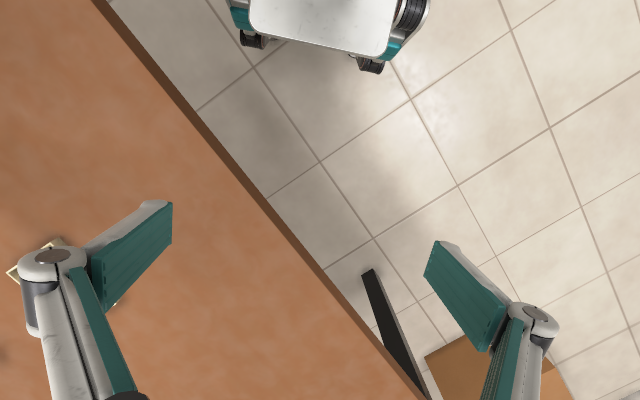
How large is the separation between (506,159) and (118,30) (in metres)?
1.452

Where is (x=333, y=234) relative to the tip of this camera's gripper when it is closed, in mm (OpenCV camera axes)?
(70, 138, 1249)

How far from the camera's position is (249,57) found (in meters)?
1.154

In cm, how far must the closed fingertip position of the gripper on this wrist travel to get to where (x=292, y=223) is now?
122.7

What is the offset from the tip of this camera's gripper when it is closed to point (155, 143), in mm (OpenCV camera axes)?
(-218, -100, 245)

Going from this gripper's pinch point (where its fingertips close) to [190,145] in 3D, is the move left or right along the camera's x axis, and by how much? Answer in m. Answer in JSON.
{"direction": "left", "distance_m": 0.172}

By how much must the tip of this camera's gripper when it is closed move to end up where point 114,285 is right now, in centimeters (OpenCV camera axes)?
(-6.9, 0.9, -5.8)

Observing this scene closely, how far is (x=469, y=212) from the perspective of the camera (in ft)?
4.675

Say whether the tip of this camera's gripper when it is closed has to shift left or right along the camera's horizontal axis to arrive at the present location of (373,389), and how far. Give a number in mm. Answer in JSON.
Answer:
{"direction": "right", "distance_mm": 112}

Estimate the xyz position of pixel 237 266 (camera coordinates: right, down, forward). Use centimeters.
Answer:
(-13.2, 10.6, 48.6)

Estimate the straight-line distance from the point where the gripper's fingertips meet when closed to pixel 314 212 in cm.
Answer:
120.8

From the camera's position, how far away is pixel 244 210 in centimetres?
45.6

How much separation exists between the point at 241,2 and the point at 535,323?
0.856m

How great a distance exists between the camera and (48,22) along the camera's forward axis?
1.190 ft

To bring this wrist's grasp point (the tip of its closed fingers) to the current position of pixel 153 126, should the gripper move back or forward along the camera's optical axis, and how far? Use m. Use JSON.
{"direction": "forward", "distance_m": 0.238}

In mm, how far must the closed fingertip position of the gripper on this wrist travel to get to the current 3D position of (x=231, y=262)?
348

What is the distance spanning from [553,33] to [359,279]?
130.9cm

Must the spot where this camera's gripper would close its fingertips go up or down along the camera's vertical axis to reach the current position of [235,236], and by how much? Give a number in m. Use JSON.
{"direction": "down", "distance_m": 0.033}

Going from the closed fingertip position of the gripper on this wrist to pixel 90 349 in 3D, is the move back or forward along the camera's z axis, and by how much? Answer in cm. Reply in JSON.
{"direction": "back", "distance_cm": 10.0}

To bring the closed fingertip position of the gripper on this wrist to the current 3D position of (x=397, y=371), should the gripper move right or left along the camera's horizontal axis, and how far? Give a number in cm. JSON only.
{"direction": "right", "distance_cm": 16.0}
